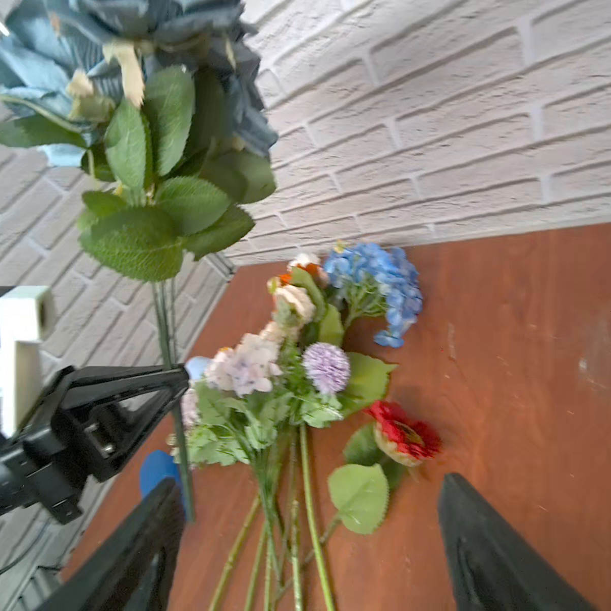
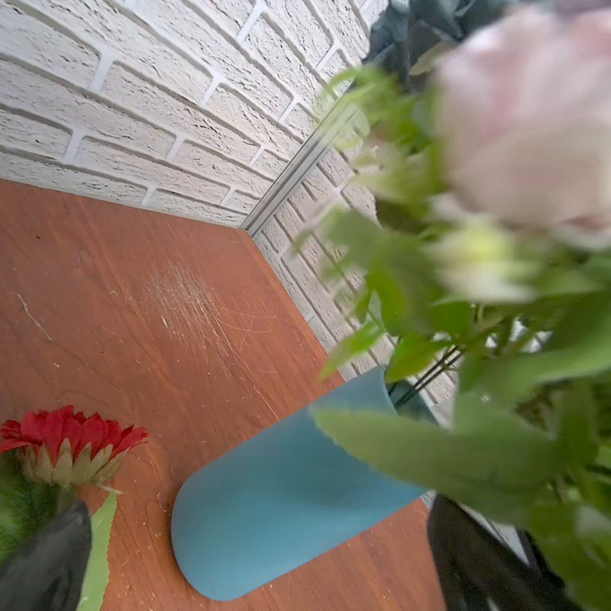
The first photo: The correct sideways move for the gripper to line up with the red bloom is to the right.
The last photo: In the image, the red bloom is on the left.
